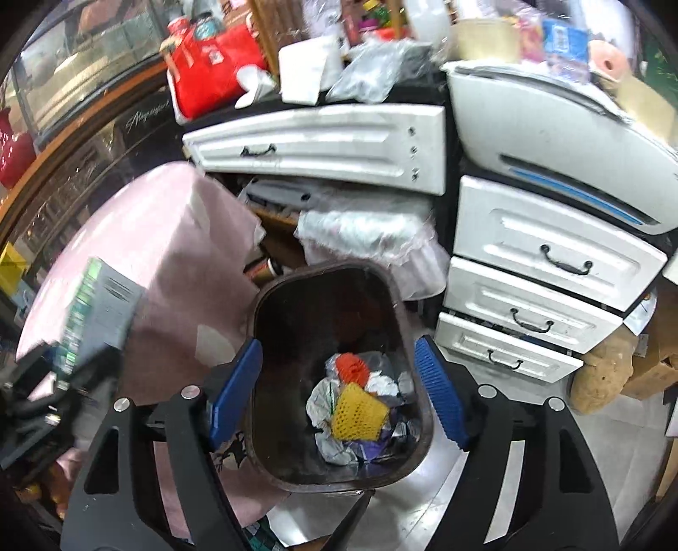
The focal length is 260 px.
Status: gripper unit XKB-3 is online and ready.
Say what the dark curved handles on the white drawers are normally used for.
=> They are used for pulling the drawers open and pushing them shut.
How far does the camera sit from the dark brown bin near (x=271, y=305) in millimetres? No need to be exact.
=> 390 mm
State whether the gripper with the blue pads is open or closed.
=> Open
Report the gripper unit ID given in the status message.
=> XKB-3
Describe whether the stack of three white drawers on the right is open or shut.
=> Shut
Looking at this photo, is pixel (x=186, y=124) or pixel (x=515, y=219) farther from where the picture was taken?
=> pixel (x=186, y=124)
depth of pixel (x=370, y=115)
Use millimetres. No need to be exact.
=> 333 mm
